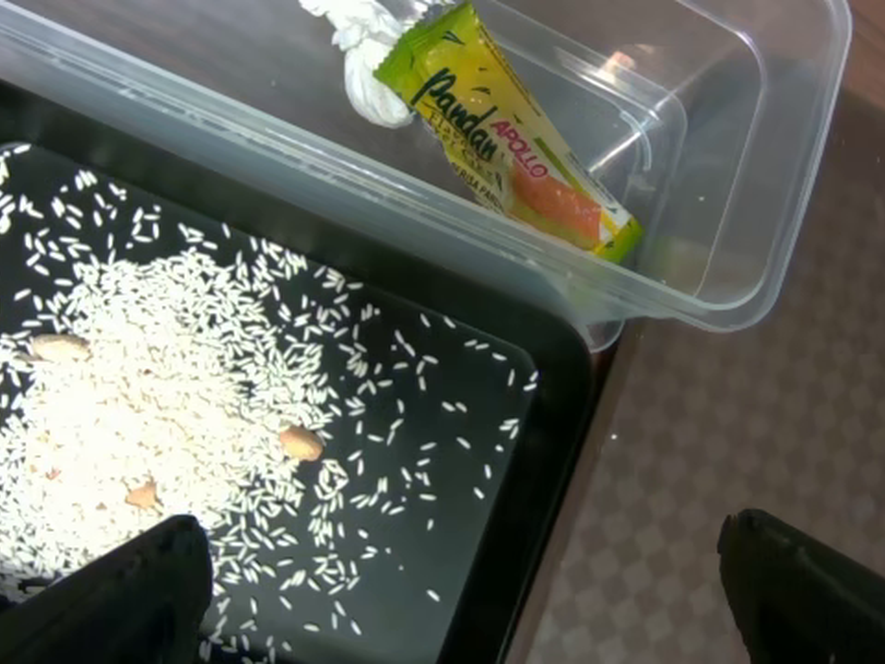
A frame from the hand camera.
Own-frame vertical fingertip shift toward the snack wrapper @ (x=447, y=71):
Up
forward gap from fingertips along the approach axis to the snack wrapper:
18 cm
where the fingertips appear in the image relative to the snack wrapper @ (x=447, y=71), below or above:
Below
